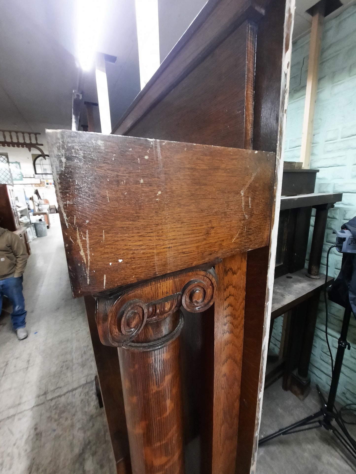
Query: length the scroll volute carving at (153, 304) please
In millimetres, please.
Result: Around 197 millimetres.
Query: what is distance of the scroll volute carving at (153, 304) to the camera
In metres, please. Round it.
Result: Around 0.40 metres.
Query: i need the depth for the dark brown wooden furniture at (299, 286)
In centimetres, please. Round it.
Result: Around 118 centimetres.
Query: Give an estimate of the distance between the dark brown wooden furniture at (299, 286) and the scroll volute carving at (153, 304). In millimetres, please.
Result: Around 998 millimetres.
